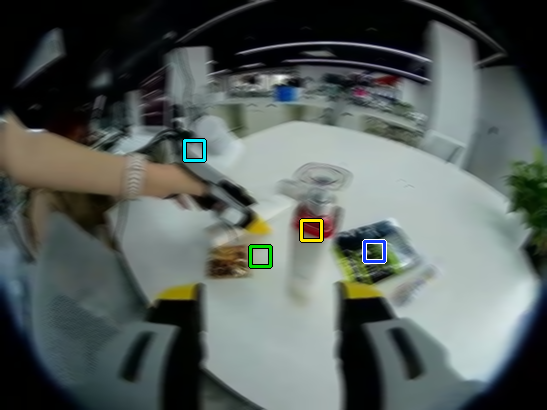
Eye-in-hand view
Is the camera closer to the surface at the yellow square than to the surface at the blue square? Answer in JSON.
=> {"value": true}
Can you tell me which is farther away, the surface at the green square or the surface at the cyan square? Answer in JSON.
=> {"value": "surface at the green square"}
